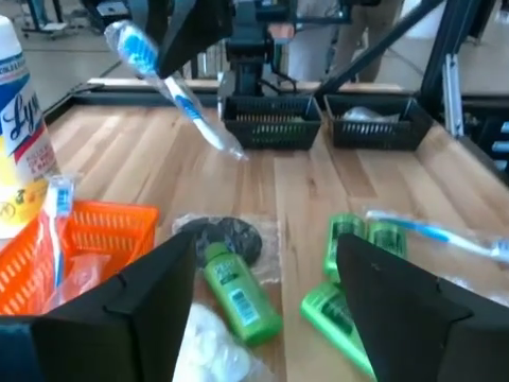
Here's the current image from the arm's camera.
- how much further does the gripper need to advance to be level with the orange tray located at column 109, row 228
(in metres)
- About 0.215 metres.
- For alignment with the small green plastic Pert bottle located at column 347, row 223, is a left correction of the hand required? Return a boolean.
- False
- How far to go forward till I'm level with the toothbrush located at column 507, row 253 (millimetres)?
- About 207 millimetres.
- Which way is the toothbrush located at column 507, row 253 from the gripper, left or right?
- Right.
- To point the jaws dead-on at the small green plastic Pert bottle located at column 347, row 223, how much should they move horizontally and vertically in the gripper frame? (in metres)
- 0.105 metres to the right / 0.098 metres down.
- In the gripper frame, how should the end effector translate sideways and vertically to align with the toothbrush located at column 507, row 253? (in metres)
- 0.262 metres to the right / 0.118 metres down.
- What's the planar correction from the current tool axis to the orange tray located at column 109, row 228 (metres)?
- 0.139 metres to the left / 0.095 metres down.
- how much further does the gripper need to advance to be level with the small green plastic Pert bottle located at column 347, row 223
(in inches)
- About 9.3 inches.
